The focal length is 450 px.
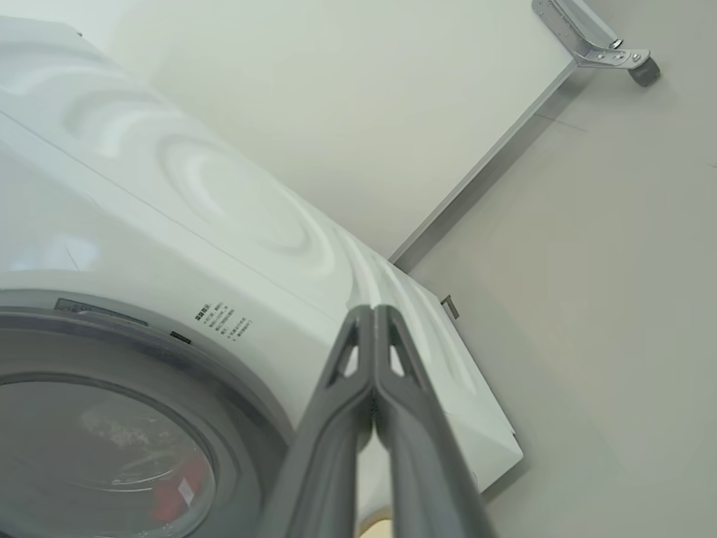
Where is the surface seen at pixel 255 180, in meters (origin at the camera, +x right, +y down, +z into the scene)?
(-0.165, -0.138, 0.726)

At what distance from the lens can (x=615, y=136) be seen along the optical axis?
32.31 inches

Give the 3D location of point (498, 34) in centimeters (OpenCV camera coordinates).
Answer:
(27.0, -45.0, 90.4)

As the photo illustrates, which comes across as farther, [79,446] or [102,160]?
[79,446]

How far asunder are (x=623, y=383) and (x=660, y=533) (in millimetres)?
175

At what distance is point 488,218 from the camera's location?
99.9cm

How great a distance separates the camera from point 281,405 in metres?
0.443

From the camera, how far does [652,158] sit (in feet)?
2.346

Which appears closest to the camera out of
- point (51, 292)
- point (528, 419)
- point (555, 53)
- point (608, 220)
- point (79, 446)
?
point (51, 292)

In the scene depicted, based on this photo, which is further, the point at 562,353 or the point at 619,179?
the point at 619,179

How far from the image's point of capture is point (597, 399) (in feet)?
1.767

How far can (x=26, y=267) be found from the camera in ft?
1.189

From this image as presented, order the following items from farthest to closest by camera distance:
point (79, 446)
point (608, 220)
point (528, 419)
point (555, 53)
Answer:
point (555, 53)
point (608, 220)
point (528, 419)
point (79, 446)

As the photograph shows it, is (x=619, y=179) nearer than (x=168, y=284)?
No

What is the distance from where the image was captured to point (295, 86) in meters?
0.890

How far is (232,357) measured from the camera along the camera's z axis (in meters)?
0.419

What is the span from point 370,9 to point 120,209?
2.235ft

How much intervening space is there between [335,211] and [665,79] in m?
0.654

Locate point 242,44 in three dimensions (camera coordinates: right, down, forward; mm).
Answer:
(-212, -406, 851)

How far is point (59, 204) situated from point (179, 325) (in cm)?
13.3

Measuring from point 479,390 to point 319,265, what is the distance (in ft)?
0.968

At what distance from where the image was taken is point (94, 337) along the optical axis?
0.361m

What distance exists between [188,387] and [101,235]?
0.496 ft
